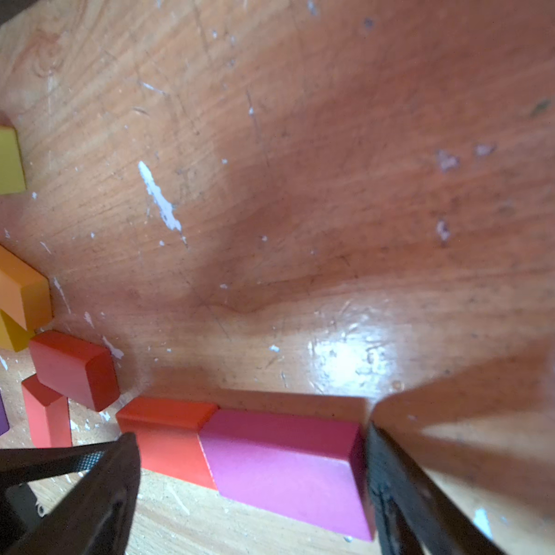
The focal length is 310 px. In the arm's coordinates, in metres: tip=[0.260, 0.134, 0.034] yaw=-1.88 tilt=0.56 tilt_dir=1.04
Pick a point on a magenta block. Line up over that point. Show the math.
Magenta block: pixel (286, 468)
Spot straight below the gripper: (273, 422)
Offset right in the picture ~ 0.008 m
Offset up in the picture ~ -0.009 m
Picture right, in the arm's axes = (cos(yaw), sin(yaw)) = (cos(-1.88), sin(-1.88)) = (-0.304, -0.953)
Picture up, in the arm's axes = (-sin(yaw), cos(yaw)) = (0.953, -0.304)
Move = offset right * picture right + offset up * picture up = 0.008 * (-0.304, -0.953) + (-0.009) * (0.953, -0.304) = (-0.011, -0.005) m
Goal = tip + move = (0.260, 0.134) + (-0.011, -0.005) = (0.249, 0.129) m
Distance to move = sqrt((-0.011)**2 + (-0.005)**2) = 0.012 m
Lined up before the move (within 0.02 m)? 0.012 < 0.02, so yes
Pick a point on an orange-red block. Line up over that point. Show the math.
Orange-red block: pixel (169, 440)
Spot straight below the gripper: (273, 422)
Offset right in the picture ~ -0.044 m
Offset up in the picture ~ -0.026 m
Picture right, in the arm's axes = (cos(yaw), sin(yaw)) = (cos(-1.88), sin(-1.88)) = (-0.304, -0.953)
Picture up, in the arm's axes = (-sin(yaw), cos(yaw)) = (0.953, -0.304)
Move = offset right * picture right + offset up * picture up = -0.044 * (-0.304, -0.953) + (-0.026) * (0.953, -0.304) = (-0.011, 0.050) m
Goal = tip + move = (0.260, 0.134) + (-0.011, 0.050) = (0.249, 0.184) m
Distance to move = sqrt((-0.011)**2 + 0.050**2) = 0.051 m
Lined up before the move (within 0.02 m)? 0.051 >= 0.02, so no
